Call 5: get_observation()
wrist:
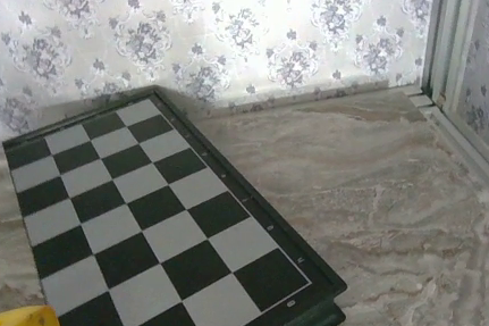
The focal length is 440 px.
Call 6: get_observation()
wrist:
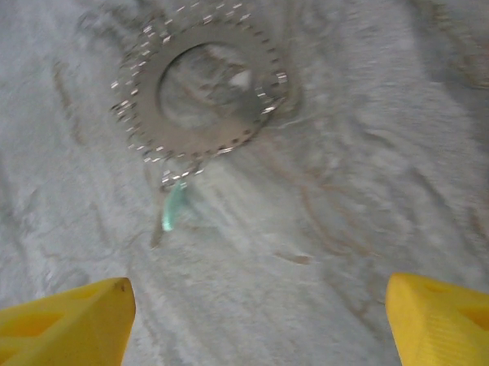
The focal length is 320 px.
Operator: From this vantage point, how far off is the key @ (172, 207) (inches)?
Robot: approximately 9.7 inches
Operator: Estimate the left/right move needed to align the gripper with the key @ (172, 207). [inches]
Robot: left: 2.6 inches
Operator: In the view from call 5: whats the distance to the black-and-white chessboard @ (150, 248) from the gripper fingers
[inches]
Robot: approximately 10.5 inches
